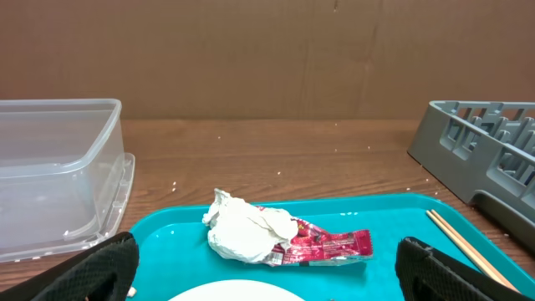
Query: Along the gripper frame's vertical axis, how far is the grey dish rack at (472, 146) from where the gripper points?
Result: down: 10.1 cm
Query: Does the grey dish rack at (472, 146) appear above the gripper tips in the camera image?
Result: yes
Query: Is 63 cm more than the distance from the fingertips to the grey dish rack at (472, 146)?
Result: yes
